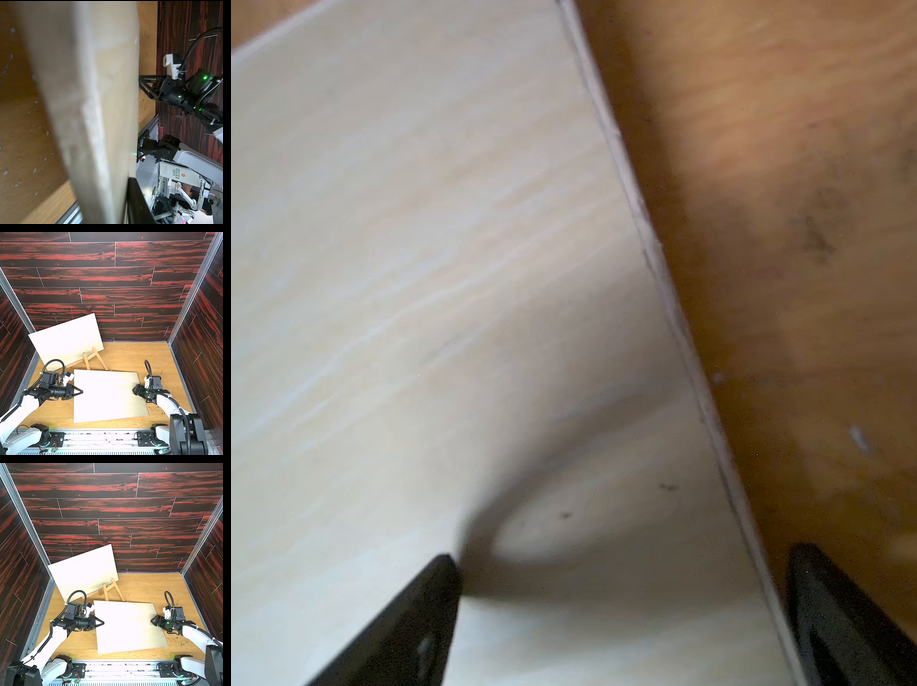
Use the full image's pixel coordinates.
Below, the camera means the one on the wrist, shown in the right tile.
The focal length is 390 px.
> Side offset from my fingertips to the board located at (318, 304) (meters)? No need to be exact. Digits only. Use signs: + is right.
-0.08
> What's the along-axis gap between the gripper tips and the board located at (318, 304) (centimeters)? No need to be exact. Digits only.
3
